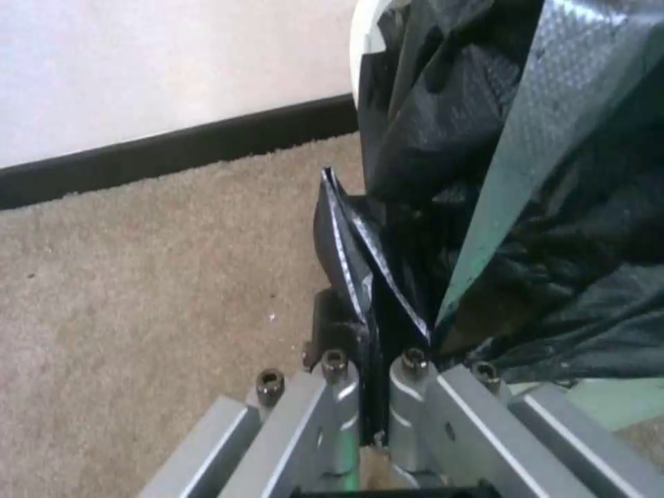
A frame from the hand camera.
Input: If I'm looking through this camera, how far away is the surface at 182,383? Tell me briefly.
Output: The camera sees the surface at 182,383 at a depth of 36 centimeters.
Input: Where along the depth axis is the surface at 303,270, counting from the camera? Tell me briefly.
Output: Relative to the camera, the surface at 303,270 sits at a depth of 42 centimeters.
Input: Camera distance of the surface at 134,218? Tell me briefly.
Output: The camera sees the surface at 134,218 at a depth of 47 centimeters.
